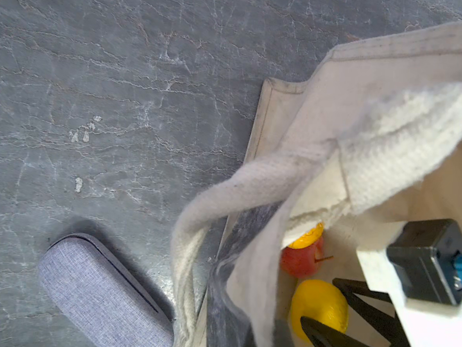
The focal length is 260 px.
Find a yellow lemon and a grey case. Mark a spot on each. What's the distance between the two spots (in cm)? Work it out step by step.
Yellow lemon: pixel (318, 301), depth ≈ 24.3 cm
Grey case: pixel (89, 284), depth ≈ 26.2 cm
Gap across the image ≈ 22.4 cm
Depth gap = 26.2 − 24.3 = 1.9 cm
Straight-line distance = √(gap across the image² + depth gap²) = √(22.4² + 1.9²) = 22.5 cm
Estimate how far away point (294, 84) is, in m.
0.331
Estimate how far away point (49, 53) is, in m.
0.263
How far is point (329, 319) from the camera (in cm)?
23.5
